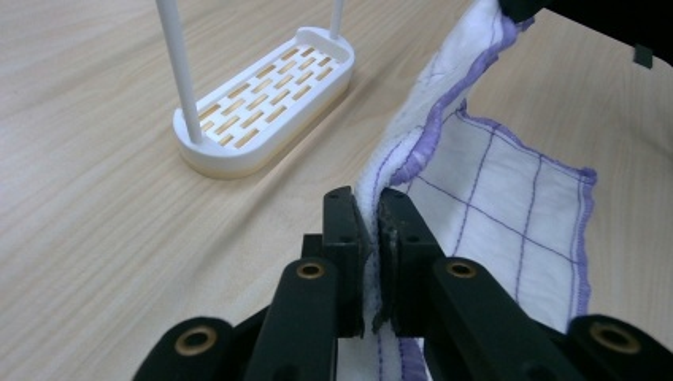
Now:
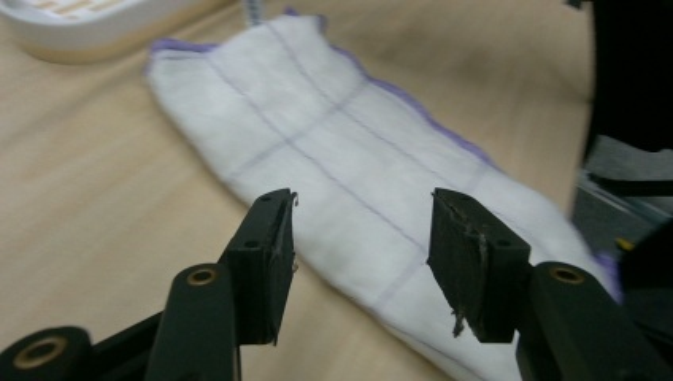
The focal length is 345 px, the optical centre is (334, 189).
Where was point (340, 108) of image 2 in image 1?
[459, 205]
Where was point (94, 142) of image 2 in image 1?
[269, 257]
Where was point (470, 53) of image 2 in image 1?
[554, 126]
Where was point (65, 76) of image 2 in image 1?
[231, 192]
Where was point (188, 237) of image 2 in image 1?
hidden
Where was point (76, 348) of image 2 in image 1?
on the gripper
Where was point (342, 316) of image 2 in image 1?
out of view
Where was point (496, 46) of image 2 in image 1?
[575, 116]
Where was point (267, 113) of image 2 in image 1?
hidden
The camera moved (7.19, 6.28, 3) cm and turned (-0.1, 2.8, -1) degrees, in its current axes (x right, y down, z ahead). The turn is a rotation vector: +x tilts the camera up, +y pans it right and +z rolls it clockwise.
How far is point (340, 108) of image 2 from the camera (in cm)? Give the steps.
Same point in image 1: (459, 205)
Lens distortion: small
Corrected for the turn = (459, 205) rotated by (0.1, -2.8, 1) degrees = (440, 206)
Parallax in x = 440 - 340 = 100 px
Pixels from centre = 440 - 334 = 106 px
Depth = (focal length * move right - pixels from centre * move ahead) / parallax = (345 * 7.19 - 106 * 3) / 100 = (2480.55 - 318) / 100 = 2162.55 / 100 = 21.6 cm
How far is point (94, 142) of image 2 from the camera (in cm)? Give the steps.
Same point in image 1: (269, 257)
Lens distortion: small
Corrected for the turn = (269, 257) rotated by (0.1, -2.8, 1) degrees = (250, 256)
Parallax in x = 250 - 94 = 156 px
Pixels from centre = 250 - 334 = -84 px
Depth = (focal length * move right - pixels from centre * move ahead) / parallax = (345 * 7.19 - (-84) * 3) / 156 = (2480.55 - (-252)) / 156 = 2732.55 / 156 = 17.5 cm
